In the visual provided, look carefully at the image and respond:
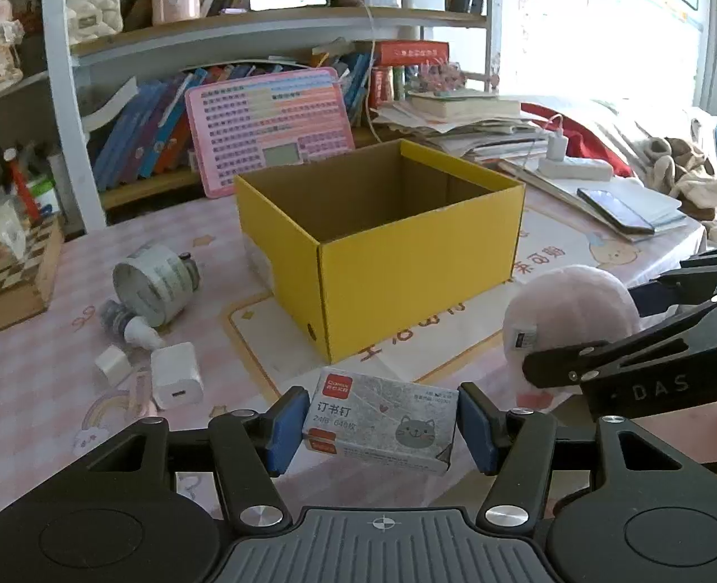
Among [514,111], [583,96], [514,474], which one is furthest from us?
[583,96]

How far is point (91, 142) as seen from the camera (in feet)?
2.119

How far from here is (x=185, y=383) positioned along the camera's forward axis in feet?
1.051

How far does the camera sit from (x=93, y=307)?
451 mm

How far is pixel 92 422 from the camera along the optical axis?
12.07 inches

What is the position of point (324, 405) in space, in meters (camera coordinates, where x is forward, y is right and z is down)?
(0.143, -0.012, 0.040)

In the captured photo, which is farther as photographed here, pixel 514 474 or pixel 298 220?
pixel 298 220

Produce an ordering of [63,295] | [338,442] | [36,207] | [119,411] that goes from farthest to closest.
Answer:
1. [36,207]
2. [63,295]
3. [119,411]
4. [338,442]

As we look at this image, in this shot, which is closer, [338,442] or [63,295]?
[338,442]

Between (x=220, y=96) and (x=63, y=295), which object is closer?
(x=63, y=295)

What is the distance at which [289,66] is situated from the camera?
77.3cm

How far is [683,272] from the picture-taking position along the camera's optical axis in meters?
0.173

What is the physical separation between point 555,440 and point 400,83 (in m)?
1.052

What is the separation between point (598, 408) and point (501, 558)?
10.2 centimetres

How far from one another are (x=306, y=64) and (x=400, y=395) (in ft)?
2.982

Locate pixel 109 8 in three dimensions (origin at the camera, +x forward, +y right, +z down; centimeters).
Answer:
(48.1, -42.2, -46.3)

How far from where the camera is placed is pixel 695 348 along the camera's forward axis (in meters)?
0.098

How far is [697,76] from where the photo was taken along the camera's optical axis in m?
2.120

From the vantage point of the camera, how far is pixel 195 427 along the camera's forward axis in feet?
1.013

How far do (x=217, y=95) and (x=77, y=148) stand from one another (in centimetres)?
27.8

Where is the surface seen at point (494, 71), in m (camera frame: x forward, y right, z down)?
(0.909, 0.334, -0.554)

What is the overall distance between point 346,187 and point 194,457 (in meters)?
0.475

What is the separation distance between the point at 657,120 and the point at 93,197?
7.740 feet
